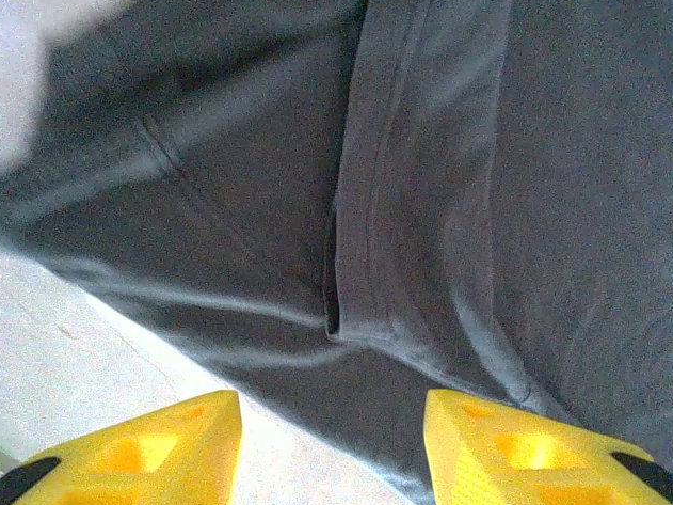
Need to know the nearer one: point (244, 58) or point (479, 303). Point (244, 58).
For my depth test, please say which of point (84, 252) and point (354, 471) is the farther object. Point (354, 471).
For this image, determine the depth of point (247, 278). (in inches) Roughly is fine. 7 inches.
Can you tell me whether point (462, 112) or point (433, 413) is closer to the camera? Point (433, 413).
